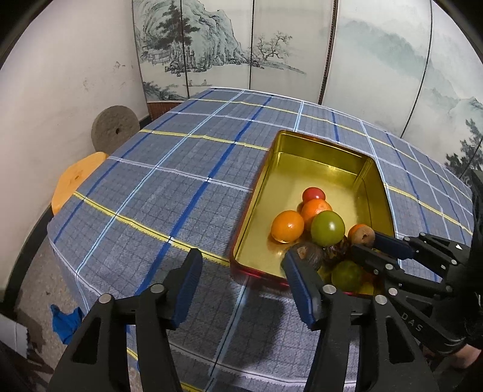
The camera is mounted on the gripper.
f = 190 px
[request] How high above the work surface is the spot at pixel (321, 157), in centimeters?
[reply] 1.6 centimetres
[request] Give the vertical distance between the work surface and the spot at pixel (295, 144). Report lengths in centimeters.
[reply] 2.9 centimetres
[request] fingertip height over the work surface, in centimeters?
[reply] 6.9 centimetres
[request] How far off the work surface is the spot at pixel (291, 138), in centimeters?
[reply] 3.8 centimetres
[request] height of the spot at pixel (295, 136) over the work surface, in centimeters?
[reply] 4.3 centimetres
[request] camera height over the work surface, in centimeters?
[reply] 19.2 centimetres
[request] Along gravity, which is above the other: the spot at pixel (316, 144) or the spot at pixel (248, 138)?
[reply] The spot at pixel (316, 144)
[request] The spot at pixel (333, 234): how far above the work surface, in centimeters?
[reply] 4.8 centimetres
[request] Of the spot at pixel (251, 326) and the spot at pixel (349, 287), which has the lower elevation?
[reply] The spot at pixel (251, 326)
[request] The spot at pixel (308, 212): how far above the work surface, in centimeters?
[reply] 3.3 centimetres
